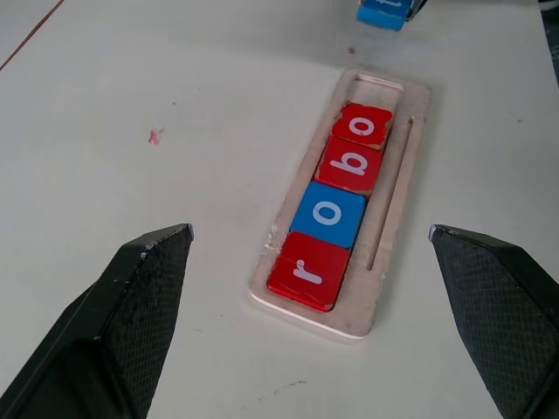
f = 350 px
> Pixel x=231, y=195 is how far from the camera? (in inches)
7.5 in
> Tell me if pixel x=32, y=329 is nearer to the camera than 14 in.
yes
> Need depth of pixel x=290, y=391 from the camera. (in inches)
5.8 in
> Let me know the depth of pixel x=404, y=325. (in inches)
6.2 in
> Is the distance from the camera to pixel x=460, y=280 greater than the distance to pixel x=11, y=188?
no
